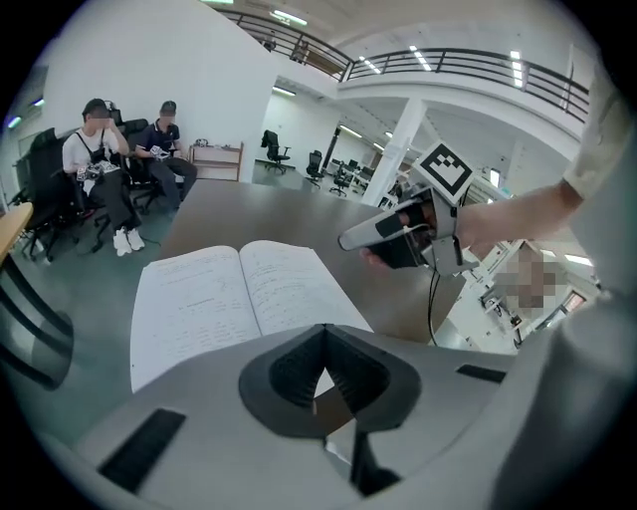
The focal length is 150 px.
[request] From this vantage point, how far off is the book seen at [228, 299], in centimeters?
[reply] About 20.1 cm.
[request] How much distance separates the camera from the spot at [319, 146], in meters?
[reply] About 5.134 m.
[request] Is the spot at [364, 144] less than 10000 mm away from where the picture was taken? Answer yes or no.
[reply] Yes.
